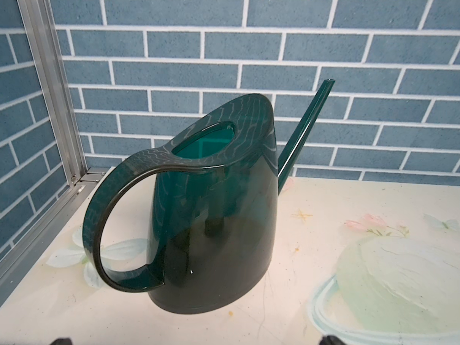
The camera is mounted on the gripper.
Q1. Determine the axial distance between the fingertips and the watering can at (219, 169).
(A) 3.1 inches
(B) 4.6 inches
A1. (B)

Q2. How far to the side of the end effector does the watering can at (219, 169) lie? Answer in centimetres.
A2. Right 1.8 centimetres

